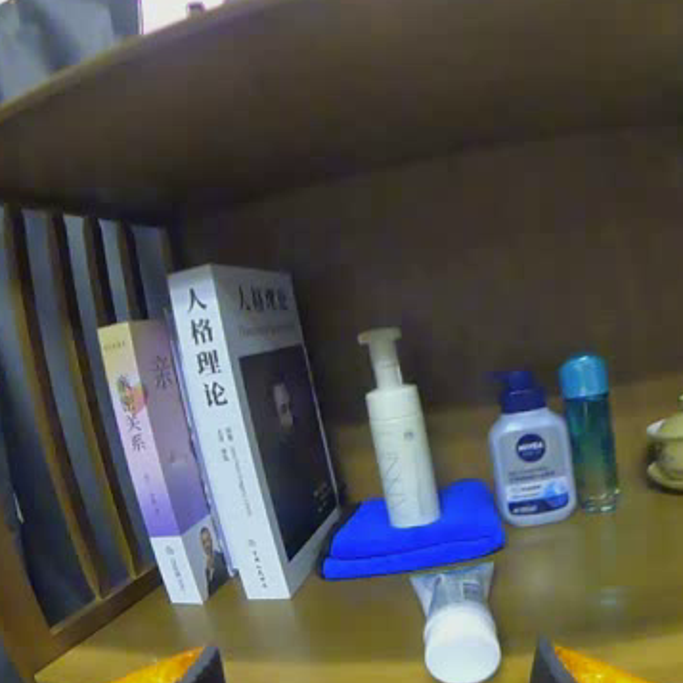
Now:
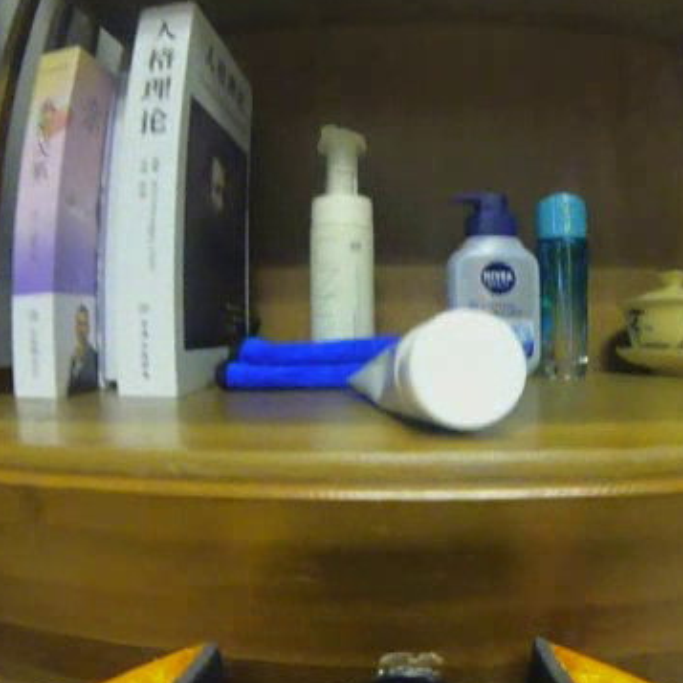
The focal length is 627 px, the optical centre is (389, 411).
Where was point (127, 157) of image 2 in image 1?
[203, 422]
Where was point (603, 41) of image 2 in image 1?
[604, 142]
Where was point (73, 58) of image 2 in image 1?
[126, 332]
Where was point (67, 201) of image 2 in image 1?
[168, 460]
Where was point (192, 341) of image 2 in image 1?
[293, 547]
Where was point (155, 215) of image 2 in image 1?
[242, 469]
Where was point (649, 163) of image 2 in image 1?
[670, 263]
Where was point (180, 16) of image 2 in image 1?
[204, 282]
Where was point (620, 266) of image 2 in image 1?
[651, 379]
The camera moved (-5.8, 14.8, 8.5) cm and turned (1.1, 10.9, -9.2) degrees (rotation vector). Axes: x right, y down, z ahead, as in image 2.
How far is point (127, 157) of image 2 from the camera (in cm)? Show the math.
Match in image 1: (203, 422)
Lens distortion: too large to triangulate
Depth by eye: about 29.2 cm
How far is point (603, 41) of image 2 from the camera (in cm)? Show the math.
Match in image 1: (604, 142)
Lens distortion: too large to triangulate
Depth by eye: about 46.7 cm
